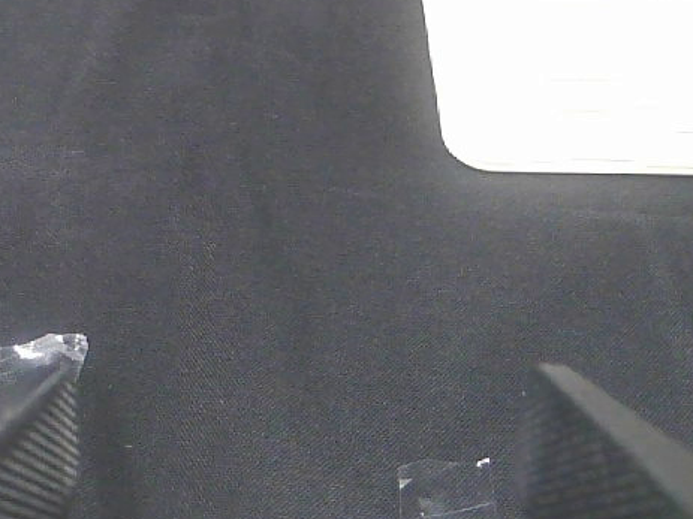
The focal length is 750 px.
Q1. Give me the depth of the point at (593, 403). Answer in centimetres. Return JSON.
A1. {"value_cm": 10.6}

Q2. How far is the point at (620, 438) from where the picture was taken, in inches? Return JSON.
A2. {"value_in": 3.8}

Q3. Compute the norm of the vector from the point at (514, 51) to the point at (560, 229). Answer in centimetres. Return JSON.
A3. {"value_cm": 11.2}

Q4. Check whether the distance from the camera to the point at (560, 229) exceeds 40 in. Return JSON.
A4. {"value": false}

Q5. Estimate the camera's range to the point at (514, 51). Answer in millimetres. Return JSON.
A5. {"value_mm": 456}

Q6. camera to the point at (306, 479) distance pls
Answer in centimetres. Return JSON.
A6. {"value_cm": 36.7}

